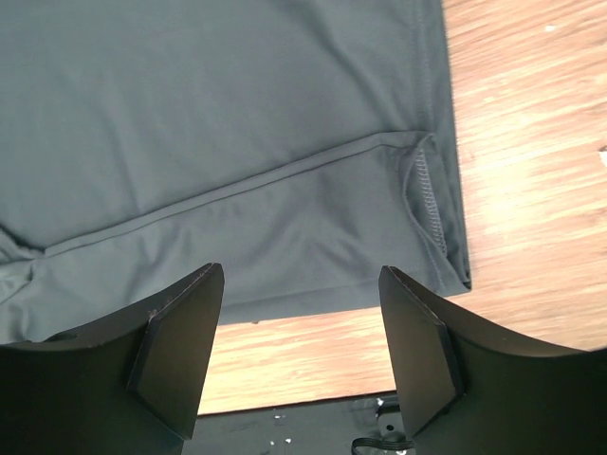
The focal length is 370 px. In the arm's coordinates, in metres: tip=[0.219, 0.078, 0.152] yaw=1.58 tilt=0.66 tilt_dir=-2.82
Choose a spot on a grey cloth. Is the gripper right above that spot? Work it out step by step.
Grey cloth: at (264, 137)
Spot straight below the gripper: (344, 205)
Offset right in the image ~ -0.063 m
Offset up in the image ~ 0.050 m
Image right, in the arm's axes = (cos(yaw), sin(yaw)) = (cos(1.58), sin(1.58)) = (-0.009, 1.000)
Image up, in the arm's axes = (-sin(yaw), cos(yaw)) = (-1.000, -0.009)
Move = offset right * image right + offset up * image up = -0.063 * (-0.009, 1.000) + 0.050 * (-1.000, -0.009) = (-0.049, -0.063) m
Target = tip + move = (0.219, 0.078) + (-0.049, -0.063) = (0.170, 0.015) m
Distance to move = sqrt((-0.049)**2 + (-0.063)**2) = 0.080 m
Lined up (within 0.02 m)? 0.080 >= 0.02, so no
